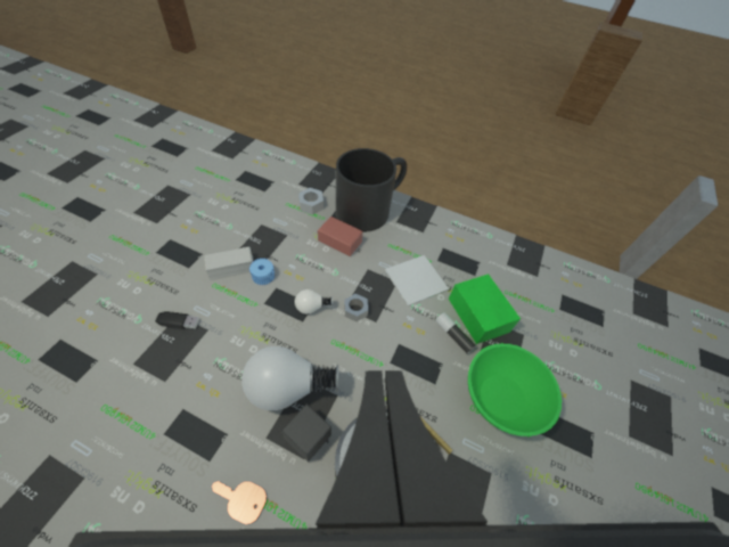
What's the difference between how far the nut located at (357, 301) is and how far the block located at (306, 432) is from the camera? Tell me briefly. Roughly 4.3in.
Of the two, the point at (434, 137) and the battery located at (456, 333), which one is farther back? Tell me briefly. The point at (434, 137) sits farther back.
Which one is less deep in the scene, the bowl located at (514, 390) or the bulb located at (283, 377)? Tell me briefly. The bulb, by the look of it.
